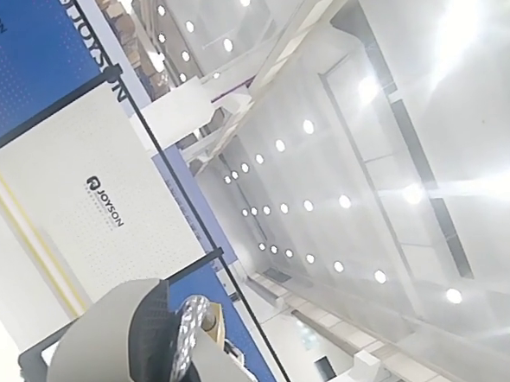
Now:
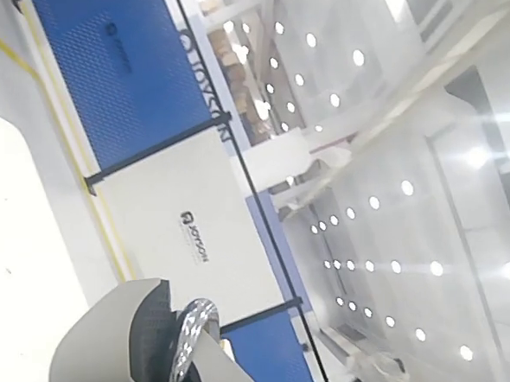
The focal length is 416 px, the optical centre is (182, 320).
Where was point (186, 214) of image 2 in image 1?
[92, 180]
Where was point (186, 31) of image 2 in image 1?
out of view
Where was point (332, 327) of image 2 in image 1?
[258, 272]
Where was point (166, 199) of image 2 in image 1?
[68, 166]
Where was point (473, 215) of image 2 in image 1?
[370, 146]
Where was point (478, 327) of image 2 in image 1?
[387, 251]
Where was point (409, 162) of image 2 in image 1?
[307, 101]
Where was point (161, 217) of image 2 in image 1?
[66, 186]
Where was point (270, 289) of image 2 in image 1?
[190, 245]
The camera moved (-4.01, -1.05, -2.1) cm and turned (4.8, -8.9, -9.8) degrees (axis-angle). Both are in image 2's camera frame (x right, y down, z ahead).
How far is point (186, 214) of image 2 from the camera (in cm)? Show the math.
Match in image 1: (92, 180)
Lens distortion: small
With the camera's turn undone = (92, 180) rotated by (-4.8, 8.9, 9.8) degrees = (180, 212)
Disparity in x = 180 - 186 = -6 px, too small to triangulate
Estimated depth ≈ 302.8 cm
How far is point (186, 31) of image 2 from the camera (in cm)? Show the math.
Match in image 1: out of view, so can't triangulate
Estimated depth ≈ 287.6 cm
